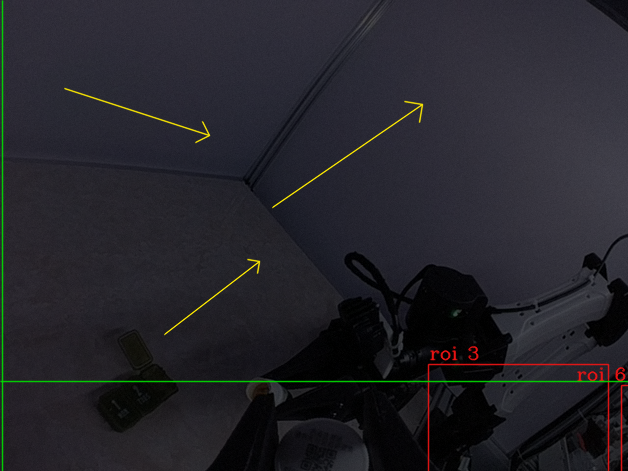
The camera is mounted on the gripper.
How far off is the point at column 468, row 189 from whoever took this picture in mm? 692mm
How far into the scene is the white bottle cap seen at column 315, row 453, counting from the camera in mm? 79mm
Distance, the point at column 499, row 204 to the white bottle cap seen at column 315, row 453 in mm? 708mm
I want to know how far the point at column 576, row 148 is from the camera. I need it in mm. 557mm
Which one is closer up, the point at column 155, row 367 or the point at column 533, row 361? the point at column 155, row 367
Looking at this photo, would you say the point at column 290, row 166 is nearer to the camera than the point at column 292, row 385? no
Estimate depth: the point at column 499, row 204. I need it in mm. 658mm
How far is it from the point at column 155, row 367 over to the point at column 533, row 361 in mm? 518mm
